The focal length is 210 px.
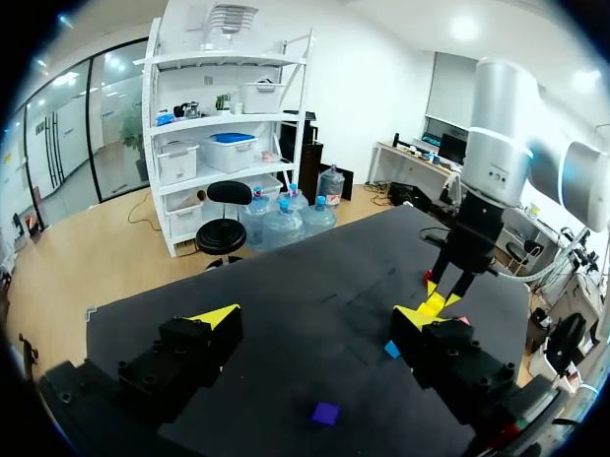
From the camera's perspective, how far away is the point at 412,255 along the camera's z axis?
543mm

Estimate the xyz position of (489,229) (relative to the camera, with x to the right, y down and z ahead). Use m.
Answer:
(0.234, 0.000, 0.187)

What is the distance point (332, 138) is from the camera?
2180 millimetres

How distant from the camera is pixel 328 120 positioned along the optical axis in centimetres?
202.4

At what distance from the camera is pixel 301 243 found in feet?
1.768

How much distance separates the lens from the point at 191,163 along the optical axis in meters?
1.179

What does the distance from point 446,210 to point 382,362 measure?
2.737 meters

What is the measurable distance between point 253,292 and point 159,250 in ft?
5.071

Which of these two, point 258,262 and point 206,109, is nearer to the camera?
point 258,262

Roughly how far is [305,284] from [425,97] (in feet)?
11.061

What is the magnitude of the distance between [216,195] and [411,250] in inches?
43.01

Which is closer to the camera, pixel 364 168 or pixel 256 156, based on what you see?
pixel 256 156

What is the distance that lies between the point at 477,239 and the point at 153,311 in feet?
1.805

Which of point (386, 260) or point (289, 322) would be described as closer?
point (289, 322)

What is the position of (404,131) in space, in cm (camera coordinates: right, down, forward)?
(143.8, -143.8, 255.2)

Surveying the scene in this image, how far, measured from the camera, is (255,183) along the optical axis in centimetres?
174.2

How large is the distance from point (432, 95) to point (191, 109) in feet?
10.147

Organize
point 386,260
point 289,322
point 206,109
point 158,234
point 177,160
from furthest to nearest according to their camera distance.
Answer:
point 158,234
point 206,109
point 177,160
point 386,260
point 289,322

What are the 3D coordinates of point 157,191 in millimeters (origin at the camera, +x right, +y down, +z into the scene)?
(-976, -247, 1099)

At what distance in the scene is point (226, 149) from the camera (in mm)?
1226

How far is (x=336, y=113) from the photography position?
201.3 centimetres

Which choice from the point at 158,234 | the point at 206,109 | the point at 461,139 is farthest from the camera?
the point at 461,139

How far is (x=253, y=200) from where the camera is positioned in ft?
4.741
